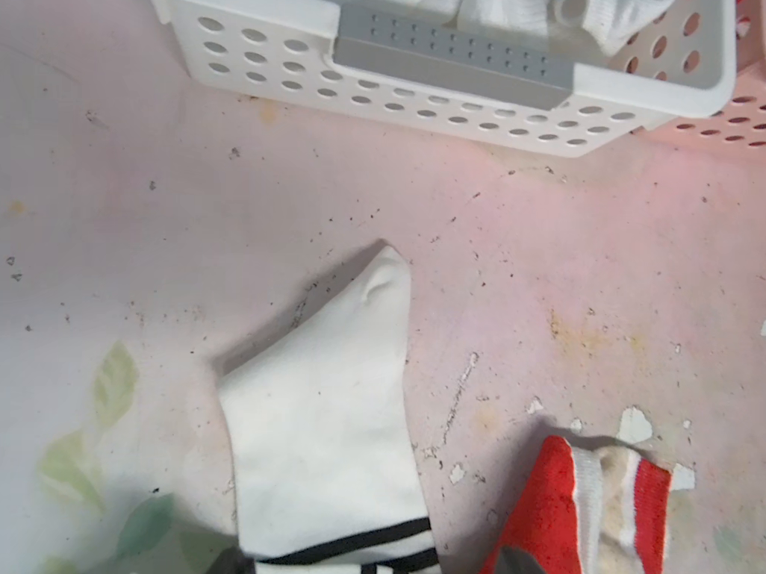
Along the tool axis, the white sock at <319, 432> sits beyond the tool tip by 10 centimeters.
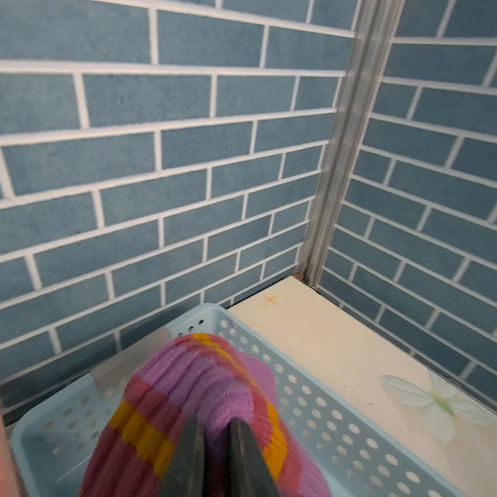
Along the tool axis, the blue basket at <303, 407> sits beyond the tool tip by 12 centimeters.
